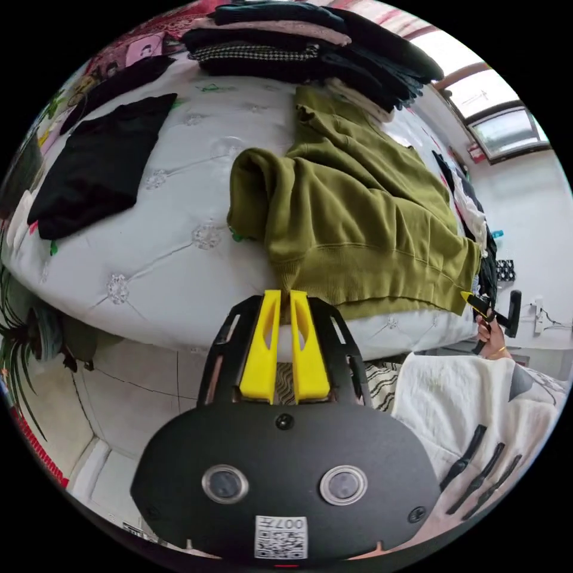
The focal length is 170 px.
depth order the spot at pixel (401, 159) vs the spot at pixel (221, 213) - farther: spot at pixel (401, 159)
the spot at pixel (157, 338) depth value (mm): 190
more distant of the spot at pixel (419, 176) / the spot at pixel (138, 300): spot at pixel (419, 176)
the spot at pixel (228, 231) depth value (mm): 215
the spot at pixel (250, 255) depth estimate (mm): 221
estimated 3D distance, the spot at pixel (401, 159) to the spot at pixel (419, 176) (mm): 102
